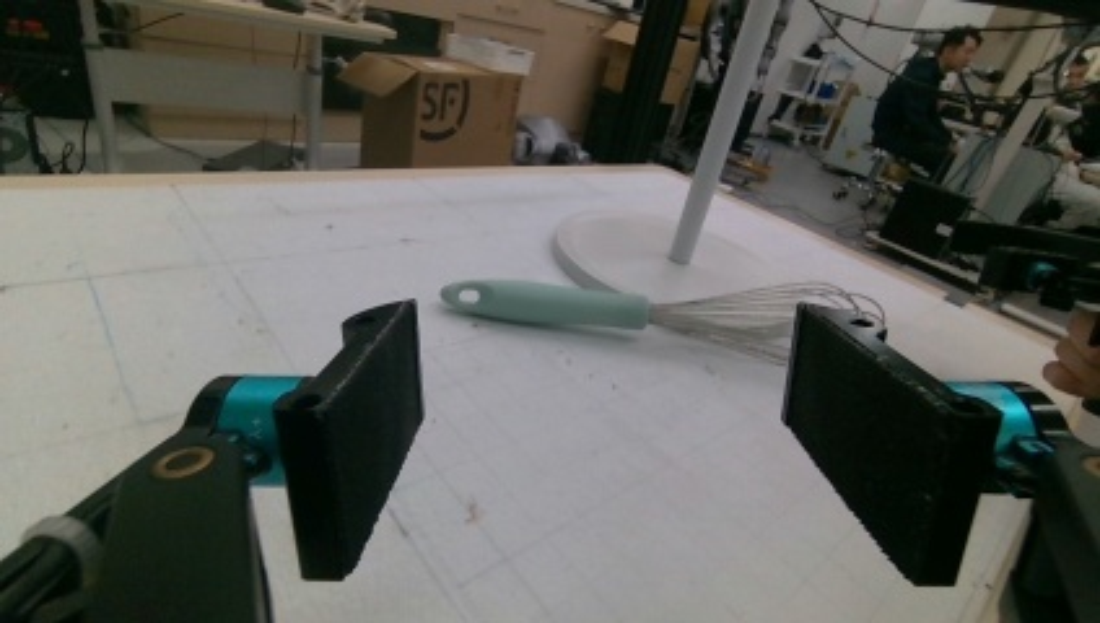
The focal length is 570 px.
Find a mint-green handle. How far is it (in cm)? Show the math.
Position in the image: (520, 302)
Endpoints: (441, 292), (648, 315)
Span in the image = √((648 − 441)² + (315 − 292)²) = 208 px
Actual span ≈ 12.8 cm
Depth = focal length × actual span / span in the image = 570 × 12.8 / 208 = 35.1 cm
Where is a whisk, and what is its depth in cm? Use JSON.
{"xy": [743, 320], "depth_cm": 39.8}
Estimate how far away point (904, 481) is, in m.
0.07
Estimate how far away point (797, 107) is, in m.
4.41
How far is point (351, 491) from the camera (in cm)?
7.4
